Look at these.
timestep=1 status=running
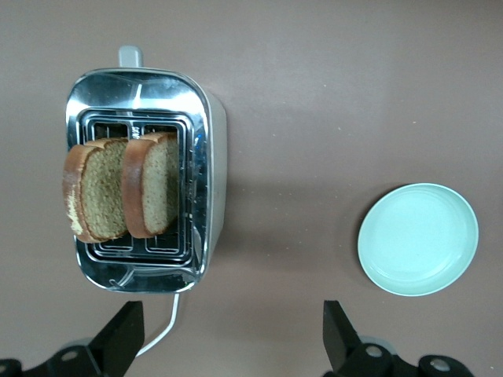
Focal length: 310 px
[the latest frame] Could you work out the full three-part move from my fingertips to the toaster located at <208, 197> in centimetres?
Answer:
Left 4.0 cm, up 4.1 cm, forward 17.2 cm.
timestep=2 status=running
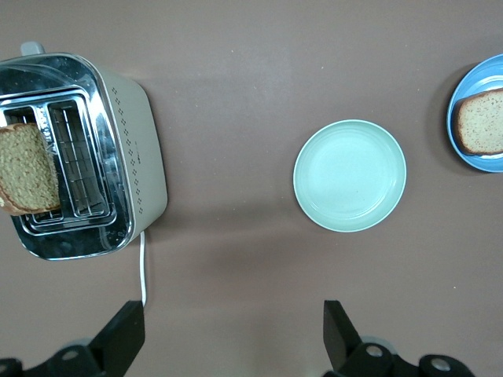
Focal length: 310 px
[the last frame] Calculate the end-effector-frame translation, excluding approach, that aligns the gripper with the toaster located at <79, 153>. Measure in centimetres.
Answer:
Left 22.1 cm, up 9.2 cm.
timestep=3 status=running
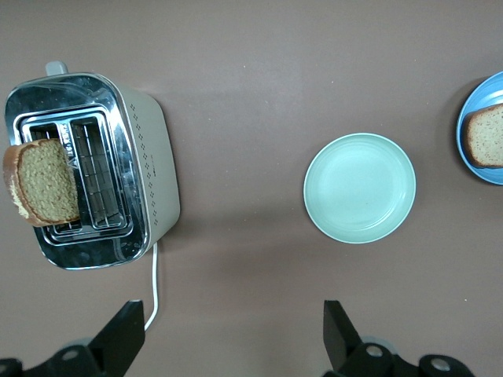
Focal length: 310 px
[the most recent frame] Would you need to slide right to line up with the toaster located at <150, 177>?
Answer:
No.
